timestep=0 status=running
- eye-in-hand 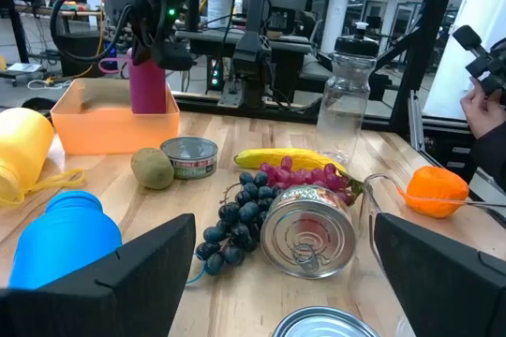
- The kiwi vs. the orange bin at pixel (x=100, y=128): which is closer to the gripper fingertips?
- the kiwi
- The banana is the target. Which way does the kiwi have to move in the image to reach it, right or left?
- right
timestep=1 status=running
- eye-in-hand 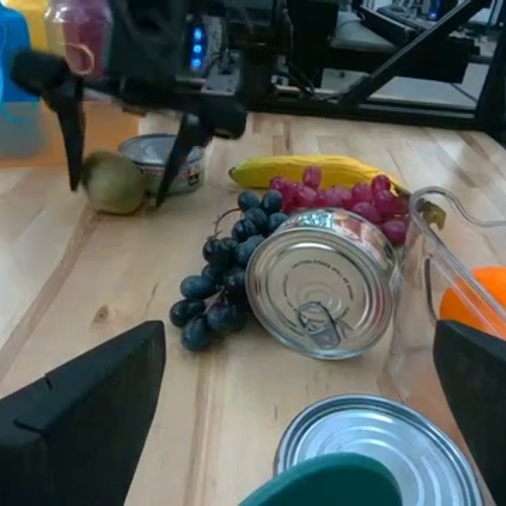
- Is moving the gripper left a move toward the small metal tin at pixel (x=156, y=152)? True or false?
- true
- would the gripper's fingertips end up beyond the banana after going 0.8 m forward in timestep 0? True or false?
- true
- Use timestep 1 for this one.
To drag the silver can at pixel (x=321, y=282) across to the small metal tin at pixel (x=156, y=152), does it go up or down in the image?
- up
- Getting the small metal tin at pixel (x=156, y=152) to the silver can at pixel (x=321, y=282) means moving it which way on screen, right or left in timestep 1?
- right
